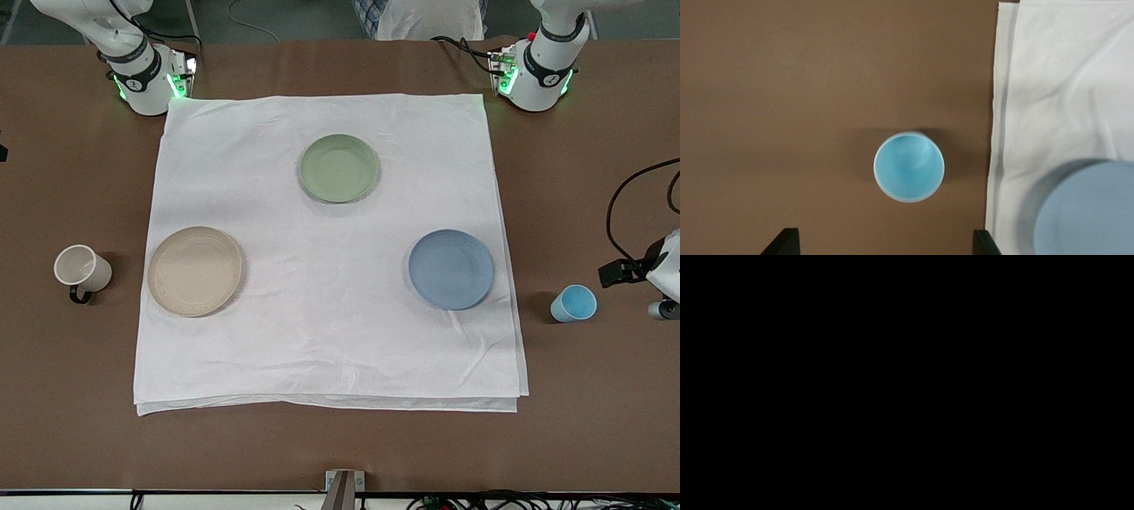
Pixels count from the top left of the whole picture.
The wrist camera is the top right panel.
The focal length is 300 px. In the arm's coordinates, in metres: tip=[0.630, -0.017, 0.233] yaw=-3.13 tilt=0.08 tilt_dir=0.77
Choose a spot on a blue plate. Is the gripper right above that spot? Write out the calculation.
Blue plate: at (1095, 227)
Where the gripper would land: (906, 155)
Gap right in the picture ≈ 0.254 m
Gap up in the picture ≈ -0.099 m
Picture right, in the arm's axes = (cos(yaw), sin(yaw)) = (cos(-3.13), sin(-3.13)) = (-1.000, -0.012)
Picture up, in the arm's axes = (-sin(yaw), cos(yaw)) = (0.012, -1.000)
Move = gap right × picture right + gap up × picture up = 0.254 × (-1.000, -0.012) + (-0.099) × (0.012, -1.000) = (-0.255, 0.096) m
Goal = tip + move = (0.630, -0.017) + (-0.255, 0.096) = (0.375, 0.079) m
Length of the move = √((-0.255)² + 0.096²) = 0.272 m
Lined up (within 0.02 m)? 0.272 ≥ 0.02, so no
